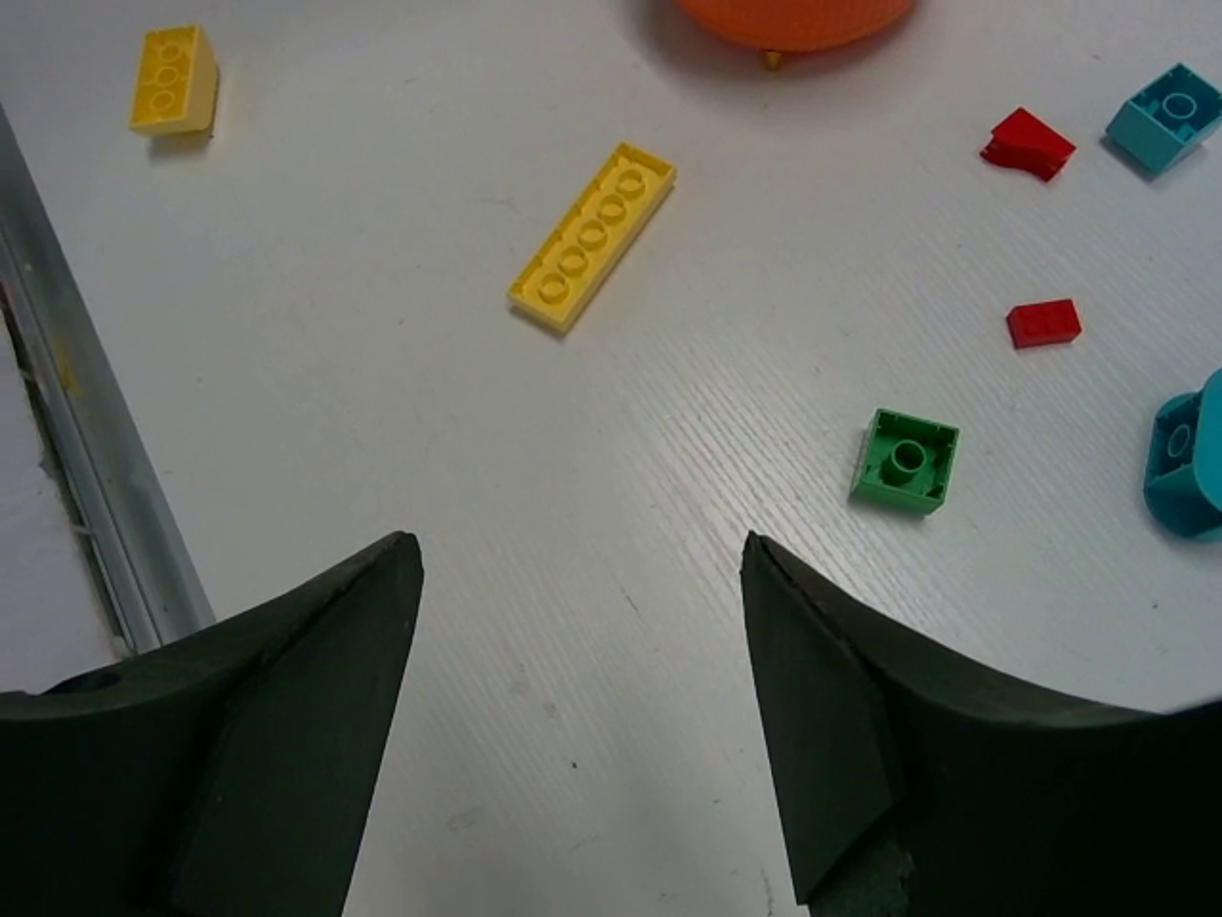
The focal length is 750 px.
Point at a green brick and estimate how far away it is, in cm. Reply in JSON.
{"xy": [905, 463], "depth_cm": 29.8}
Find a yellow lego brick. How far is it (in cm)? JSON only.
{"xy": [562, 277], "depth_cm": 34.0}
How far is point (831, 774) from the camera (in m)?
0.092
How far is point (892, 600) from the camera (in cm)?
29.3
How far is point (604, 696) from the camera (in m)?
0.294
